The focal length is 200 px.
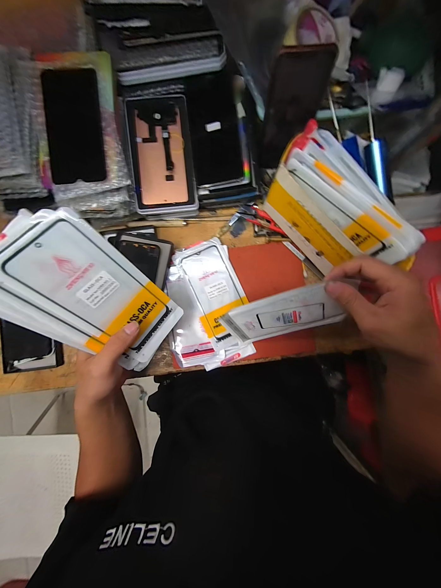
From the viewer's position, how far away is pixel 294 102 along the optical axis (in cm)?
27.7

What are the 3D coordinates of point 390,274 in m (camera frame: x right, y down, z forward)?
(0.172, -0.019, 0.205)

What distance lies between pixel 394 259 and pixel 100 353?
0.38 meters

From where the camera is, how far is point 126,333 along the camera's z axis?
0.24 meters

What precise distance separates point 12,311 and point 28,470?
0.87 meters

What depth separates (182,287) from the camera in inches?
14.13

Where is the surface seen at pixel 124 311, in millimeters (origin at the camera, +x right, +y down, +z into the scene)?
(-121, 22, 255)

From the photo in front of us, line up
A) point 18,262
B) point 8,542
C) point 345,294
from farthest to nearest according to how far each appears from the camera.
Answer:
1. point 8,542
2. point 345,294
3. point 18,262

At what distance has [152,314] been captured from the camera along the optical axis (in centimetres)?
28.0

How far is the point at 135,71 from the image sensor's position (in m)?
0.30

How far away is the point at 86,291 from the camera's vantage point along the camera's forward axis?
0.738 ft

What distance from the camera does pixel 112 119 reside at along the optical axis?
0.27 meters

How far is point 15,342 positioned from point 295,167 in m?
0.52

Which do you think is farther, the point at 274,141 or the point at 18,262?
the point at 274,141

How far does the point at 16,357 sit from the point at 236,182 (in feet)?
1.53

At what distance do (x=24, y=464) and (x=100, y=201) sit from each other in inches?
36.36

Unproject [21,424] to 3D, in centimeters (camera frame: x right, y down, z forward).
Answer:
(-97.9, 64.2, 99.3)

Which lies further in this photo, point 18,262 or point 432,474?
point 432,474

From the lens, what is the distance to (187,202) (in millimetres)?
329

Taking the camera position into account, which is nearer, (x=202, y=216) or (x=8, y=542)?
(x=202, y=216)

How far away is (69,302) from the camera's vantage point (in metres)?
0.22

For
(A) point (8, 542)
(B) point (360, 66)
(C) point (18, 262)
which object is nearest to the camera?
(C) point (18, 262)

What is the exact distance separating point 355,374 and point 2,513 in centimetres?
123.2
